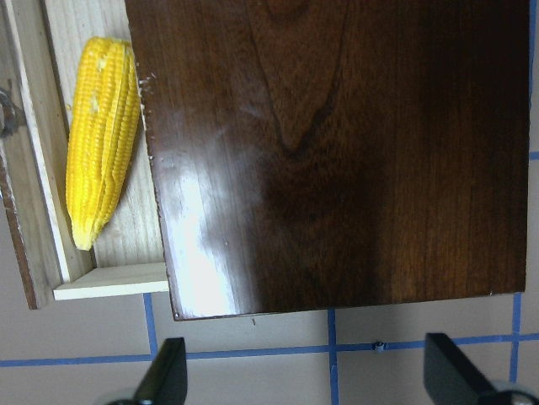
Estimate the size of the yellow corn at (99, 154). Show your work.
Physical size ≈ 18.1 cm
Endpoints: (88, 249), (114, 39)
Apparent size = √((114 − 88)² + (249 − 39)²) = 212 px
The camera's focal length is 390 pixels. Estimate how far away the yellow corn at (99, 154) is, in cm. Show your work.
Distance from the camera = focal length × physical size ÷ apparent size = 390 × 18.1 ÷ 212 = 33.3 cm
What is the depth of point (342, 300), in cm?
29.1
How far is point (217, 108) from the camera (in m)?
0.265
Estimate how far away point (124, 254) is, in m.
0.380
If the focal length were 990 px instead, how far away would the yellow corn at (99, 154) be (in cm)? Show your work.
Distance from the camera = focal length × physical size ÷ apparent size = 990 × 18.1 ÷ 212 = 84.5 cm
